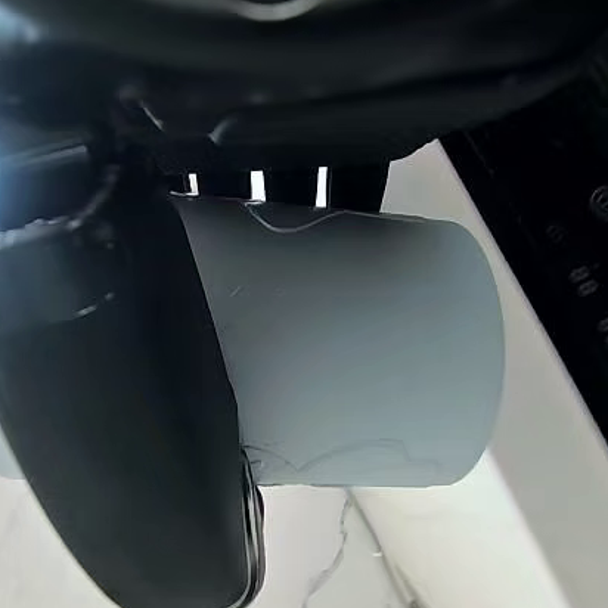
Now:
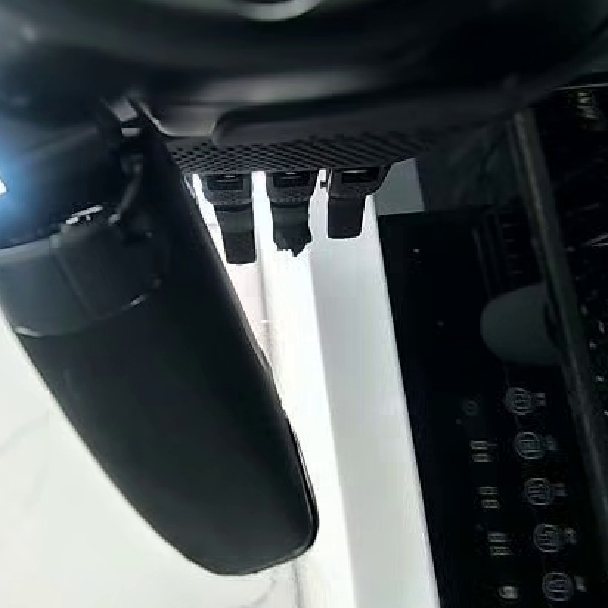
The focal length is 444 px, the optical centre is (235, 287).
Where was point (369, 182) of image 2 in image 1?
on the gripper
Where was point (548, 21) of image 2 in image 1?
on the gripper
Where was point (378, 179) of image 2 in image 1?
on the gripper
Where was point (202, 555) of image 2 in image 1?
on the gripper
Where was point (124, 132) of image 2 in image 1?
on the gripper
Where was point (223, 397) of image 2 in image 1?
on the gripper
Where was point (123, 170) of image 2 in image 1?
on the gripper
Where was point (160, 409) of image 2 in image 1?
on the gripper
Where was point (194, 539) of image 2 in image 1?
on the gripper
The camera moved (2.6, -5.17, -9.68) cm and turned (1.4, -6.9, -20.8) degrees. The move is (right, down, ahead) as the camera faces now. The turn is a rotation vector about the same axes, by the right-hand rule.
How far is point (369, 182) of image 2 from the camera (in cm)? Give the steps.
In image 1: it moves with the camera, so can't triangulate
Depth by eye: about 11.9 cm
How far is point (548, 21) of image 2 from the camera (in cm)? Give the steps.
In image 1: it moves with the camera, so can't triangulate
Depth by eye: about 4.5 cm
